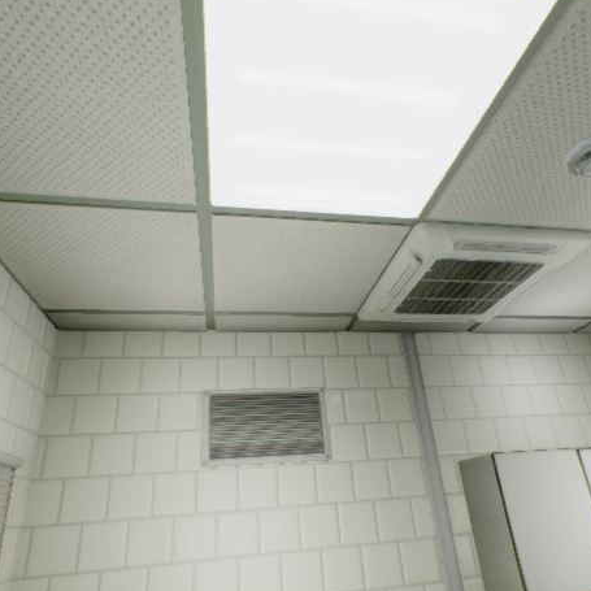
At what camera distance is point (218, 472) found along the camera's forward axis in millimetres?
2520

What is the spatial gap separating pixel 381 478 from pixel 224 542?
107 centimetres

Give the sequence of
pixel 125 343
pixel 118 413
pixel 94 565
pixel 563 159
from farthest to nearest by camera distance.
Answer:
pixel 125 343
pixel 118 413
pixel 94 565
pixel 563 159

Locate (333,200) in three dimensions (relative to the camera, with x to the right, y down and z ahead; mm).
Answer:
(167, -401, 1856)

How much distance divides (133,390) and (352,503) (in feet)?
5.25

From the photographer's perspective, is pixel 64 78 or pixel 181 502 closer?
pixel 64 78

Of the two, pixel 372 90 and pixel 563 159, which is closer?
pixel 372 90

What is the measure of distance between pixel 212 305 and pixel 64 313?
90 centimetres

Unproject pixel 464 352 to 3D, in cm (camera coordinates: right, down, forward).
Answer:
(134, 47, 322)

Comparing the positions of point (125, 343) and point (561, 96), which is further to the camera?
point (125, 343)

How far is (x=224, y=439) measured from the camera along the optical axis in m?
2.61

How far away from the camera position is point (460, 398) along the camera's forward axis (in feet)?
9.92

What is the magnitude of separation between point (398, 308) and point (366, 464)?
1.06 metres

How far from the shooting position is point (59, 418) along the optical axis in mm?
2536

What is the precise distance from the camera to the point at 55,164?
160cm

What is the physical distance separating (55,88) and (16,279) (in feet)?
4.27

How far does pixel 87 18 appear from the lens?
1.19 m

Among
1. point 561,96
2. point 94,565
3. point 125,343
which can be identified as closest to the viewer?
point 561,96

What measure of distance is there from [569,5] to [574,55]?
17cm

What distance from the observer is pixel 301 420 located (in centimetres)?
275

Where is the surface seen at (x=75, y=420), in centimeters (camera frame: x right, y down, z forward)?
(-135, 78, 255)

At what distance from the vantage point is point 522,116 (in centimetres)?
153

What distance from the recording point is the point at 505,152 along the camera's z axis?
5.49ft
